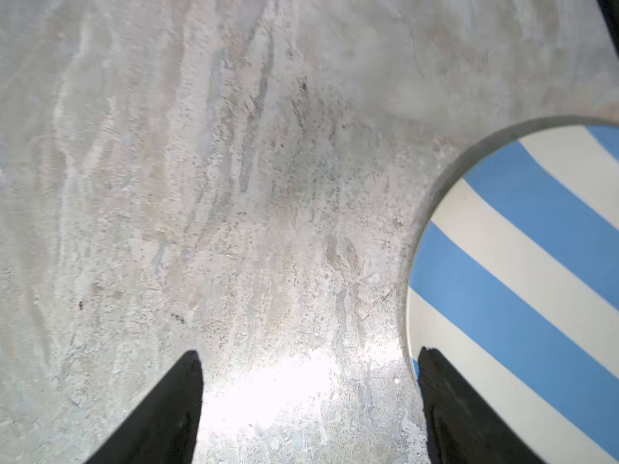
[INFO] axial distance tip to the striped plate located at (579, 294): 77 mm.
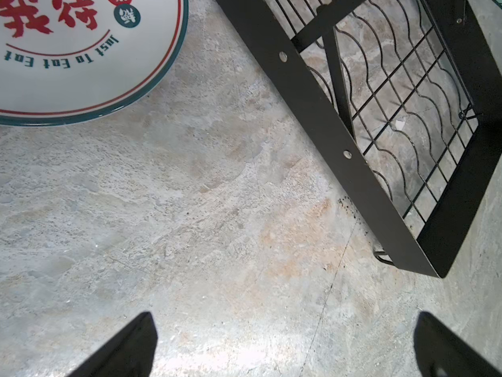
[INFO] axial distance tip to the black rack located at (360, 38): 305 mm.
